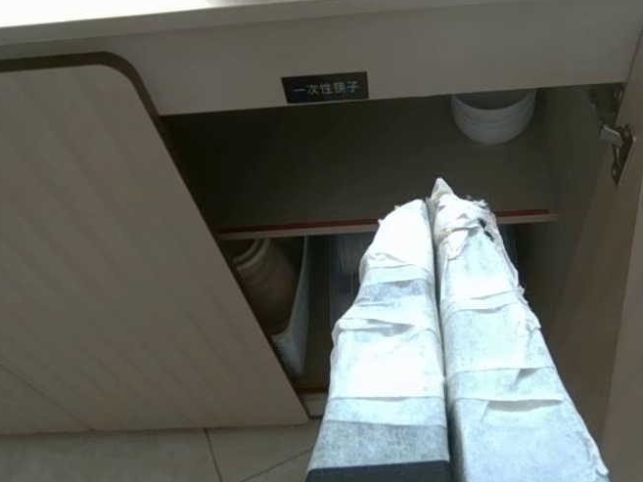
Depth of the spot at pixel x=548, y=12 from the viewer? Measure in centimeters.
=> 42.2
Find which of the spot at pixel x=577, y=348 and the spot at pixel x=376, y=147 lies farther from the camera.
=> spot at pixel x=376, y=147
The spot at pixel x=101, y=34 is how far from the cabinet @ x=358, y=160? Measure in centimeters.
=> 47.8
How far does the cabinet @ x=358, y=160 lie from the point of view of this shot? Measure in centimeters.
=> 88.5
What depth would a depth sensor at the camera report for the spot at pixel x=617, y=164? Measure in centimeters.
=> 51.6
